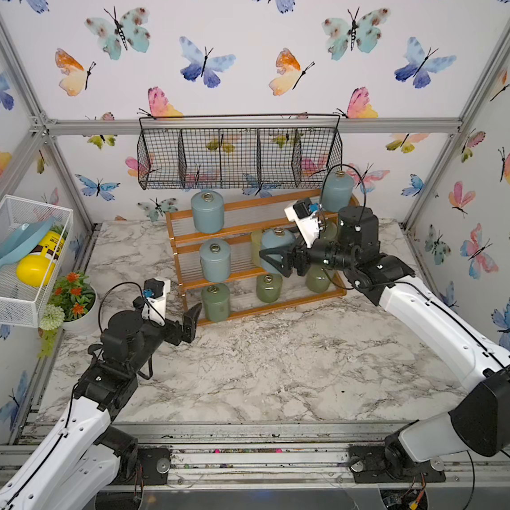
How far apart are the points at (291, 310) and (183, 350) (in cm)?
33.9
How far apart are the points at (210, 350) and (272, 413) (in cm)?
23.0
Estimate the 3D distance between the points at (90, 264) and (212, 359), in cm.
53.5
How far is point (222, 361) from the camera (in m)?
0.913
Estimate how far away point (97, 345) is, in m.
0.571
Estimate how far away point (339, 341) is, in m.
0.952
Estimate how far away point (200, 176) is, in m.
1.118
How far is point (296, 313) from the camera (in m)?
1.004
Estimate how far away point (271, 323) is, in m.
0.991
